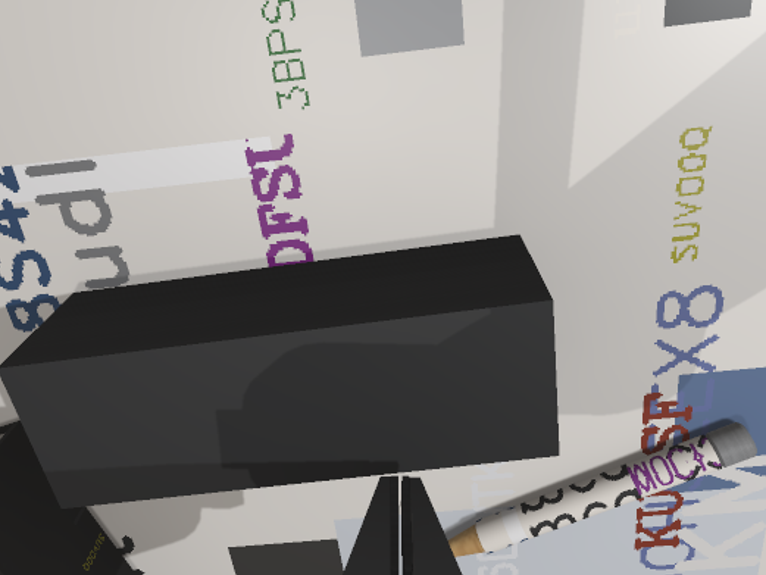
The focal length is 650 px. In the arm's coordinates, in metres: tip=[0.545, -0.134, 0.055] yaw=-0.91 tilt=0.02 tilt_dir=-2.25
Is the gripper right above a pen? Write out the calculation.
Pen: pixel (607, 490)
Going straight down, the gripper lands at: (399, 470)
Gap right in the image: about 0.061 m
Gap up in the image: about -0.029 m
Image right, in the arm's axes = (cos(yaw), sin(yaw)) = (cos(-0.91), sin(-0.91)) = (0.614, -0.790)
Image up, in the arm's axes = (-sin(yaw), cos(yaw)) = (0.790, 0.614)
Move = gap right * image right + gap up * image up = 0.061 * (0.614, -0.790) + (-0.029) * (0.790, 0.614) = (0.015, -0.066) m
New position = tip + move = (0.545, -0.134) + (0.015, -0.066) = (0.560, -0.200) m
Length of the move = sqrt(0.015^2 + (-0.066)^2) = 0.068 m
Lined up (within 0.02 m)? 0.068 >= 0.02, so no
